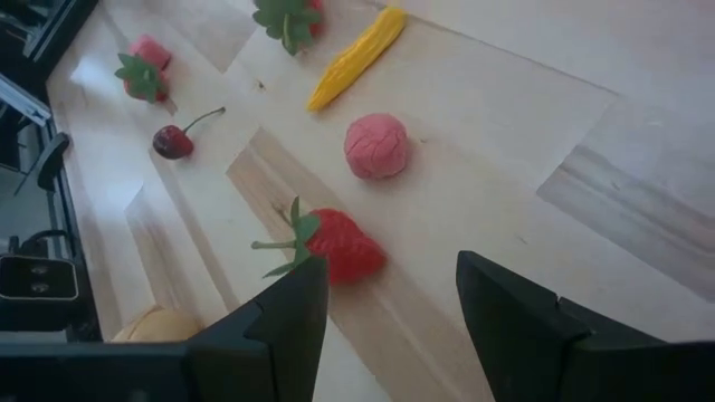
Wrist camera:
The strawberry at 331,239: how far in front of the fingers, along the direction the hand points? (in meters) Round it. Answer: 0.03 meters forward.
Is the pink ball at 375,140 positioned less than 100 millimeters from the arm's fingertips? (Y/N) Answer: Y.
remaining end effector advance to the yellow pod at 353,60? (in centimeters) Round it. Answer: 10 centimeters from the fingertips.
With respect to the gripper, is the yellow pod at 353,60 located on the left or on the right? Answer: Left.
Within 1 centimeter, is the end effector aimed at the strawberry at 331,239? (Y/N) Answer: N.
